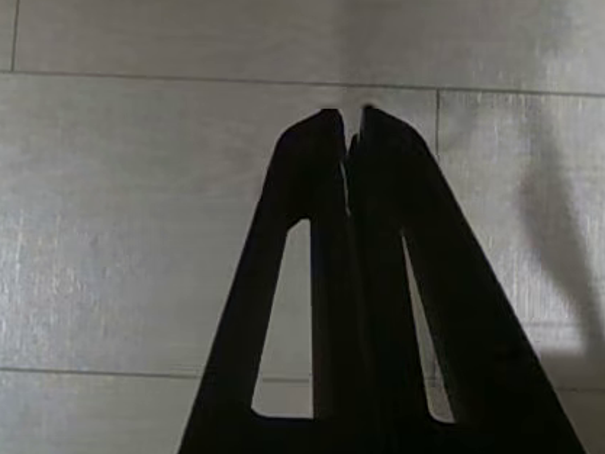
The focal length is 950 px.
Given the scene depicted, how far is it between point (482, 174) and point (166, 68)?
0.225 metres

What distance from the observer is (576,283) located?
24.99 inches

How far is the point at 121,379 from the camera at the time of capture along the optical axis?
61.7 centimetres

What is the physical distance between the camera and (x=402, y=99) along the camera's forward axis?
0.633m

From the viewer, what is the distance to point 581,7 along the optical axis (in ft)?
2.131

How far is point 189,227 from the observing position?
0.628 meters

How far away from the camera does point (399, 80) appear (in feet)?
2.104

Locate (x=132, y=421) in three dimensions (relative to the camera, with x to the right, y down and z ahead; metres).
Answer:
(-0.110, 0.124, 0.615)

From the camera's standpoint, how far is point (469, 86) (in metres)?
0.643

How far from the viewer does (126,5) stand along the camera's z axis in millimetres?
639

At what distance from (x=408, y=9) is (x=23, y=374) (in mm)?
355

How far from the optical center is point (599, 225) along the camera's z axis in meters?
0.638

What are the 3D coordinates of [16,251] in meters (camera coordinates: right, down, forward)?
(-0.189, 0.015, 0.622)

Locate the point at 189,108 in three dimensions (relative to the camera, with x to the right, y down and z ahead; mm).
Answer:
(-76, -82, 635)
